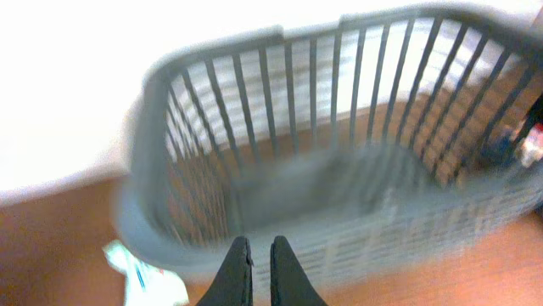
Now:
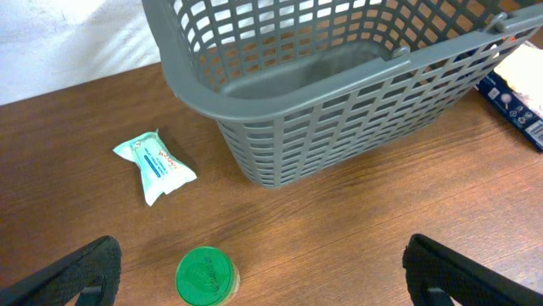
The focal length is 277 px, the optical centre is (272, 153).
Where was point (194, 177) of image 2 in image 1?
[186, 298]
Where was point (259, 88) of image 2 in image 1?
[268, 195]
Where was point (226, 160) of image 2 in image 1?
hidden
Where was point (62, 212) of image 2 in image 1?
out of view
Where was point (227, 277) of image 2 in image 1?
out of view
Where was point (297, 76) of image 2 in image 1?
[310, 183]
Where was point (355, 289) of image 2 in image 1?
out of view
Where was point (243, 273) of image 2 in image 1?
out of view
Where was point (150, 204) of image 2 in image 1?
out of view
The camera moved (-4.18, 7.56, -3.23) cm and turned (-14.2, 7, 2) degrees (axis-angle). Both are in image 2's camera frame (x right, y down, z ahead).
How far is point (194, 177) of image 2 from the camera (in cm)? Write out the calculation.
Match in image 1: (186, 298)
Lens distortion: small
Without the rotation = (186, 298) rotated by (14.2, -7, -2) degrees = (161, 227)
Shift in y = 227 - 177 = 50 px
Pixels from centre = 227 - 153 = 74 px
Depth = (focal length · move down - pixels from centre · move ahead) / shift = (277 · 7.56 - 74 · (-3.23)) / 50 = (2094.12 - (-239.02)) / 50 = 2333.14 / 50 = 46.7 cm
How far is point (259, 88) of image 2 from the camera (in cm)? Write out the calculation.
Match in image 1: (268, 195)
Lens distortion: small
Without the rotation = (268, 195) rotated by (14.2, -7, -2) degrees = (234, 127)
Shift in y = 127 - 88 = 39 px
Pixels from centre = 127 - 153 = -26 px
Depth = (focal length · move down - pixels from centre · move ahead) / shift = (277 · 7.56 - (-26) · (-3.23)) / 39 = (2094.12 - 83.98) / 39 = 2010.14 / 39 = 51.5 cm
